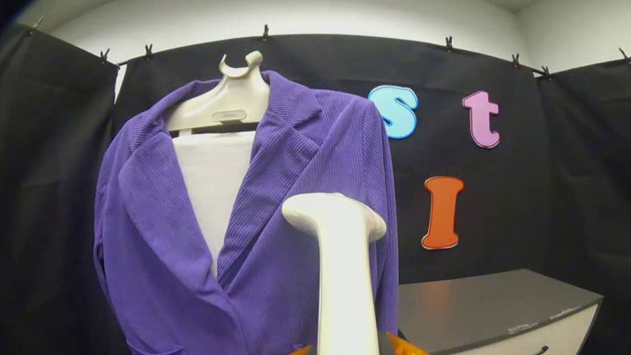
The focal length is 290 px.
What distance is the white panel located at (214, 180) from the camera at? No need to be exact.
about 0.39 m

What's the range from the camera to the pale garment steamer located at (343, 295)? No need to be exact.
about 0.12 m

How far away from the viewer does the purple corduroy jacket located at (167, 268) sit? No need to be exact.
about 0.34 m

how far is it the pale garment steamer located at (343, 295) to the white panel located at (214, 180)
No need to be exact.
about 0.31 m

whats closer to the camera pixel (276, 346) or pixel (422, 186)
pixel (276, 346)

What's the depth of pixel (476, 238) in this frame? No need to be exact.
about 1.12 m

